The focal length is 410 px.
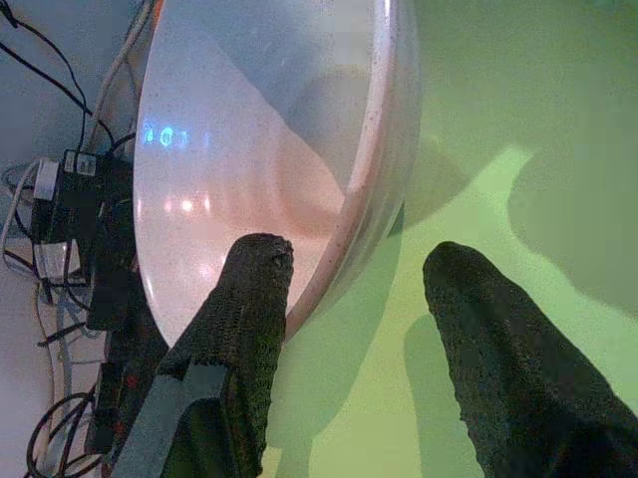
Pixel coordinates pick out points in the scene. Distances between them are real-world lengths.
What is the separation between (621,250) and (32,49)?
1.791ft

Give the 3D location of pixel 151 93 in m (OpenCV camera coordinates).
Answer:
(-0.083, -0.073, 0.191)

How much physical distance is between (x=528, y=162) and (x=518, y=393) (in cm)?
8.0

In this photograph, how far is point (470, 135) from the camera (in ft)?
0.434

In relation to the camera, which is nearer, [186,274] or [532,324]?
[532,324]

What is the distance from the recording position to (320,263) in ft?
0.297

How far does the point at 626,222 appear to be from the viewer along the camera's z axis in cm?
10.0

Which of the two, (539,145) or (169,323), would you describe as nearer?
(539,145)

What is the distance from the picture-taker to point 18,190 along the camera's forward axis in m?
0.517

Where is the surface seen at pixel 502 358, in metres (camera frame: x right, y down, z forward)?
(0.030, 0.020, 0.066)

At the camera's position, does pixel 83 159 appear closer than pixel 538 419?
No

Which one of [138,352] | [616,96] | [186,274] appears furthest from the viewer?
[138,352]

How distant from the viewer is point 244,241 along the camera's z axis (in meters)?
0.095

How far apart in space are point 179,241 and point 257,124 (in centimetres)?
7.0

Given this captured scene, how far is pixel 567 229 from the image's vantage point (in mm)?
109

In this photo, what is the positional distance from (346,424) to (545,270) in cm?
9.6

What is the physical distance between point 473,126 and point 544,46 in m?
0.030

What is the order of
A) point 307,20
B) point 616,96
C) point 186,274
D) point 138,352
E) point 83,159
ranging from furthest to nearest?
point 83,159 → point 138,352 → point 186,274 → point 307,20 → point 616,96

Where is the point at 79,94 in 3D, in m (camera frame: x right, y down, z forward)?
(-0.291, -0.179, 0.469)

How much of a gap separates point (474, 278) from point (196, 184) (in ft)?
0.528

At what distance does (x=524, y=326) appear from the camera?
0.221 ft

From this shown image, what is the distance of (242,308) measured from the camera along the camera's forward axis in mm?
72

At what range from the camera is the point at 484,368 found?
7.1 centimetres
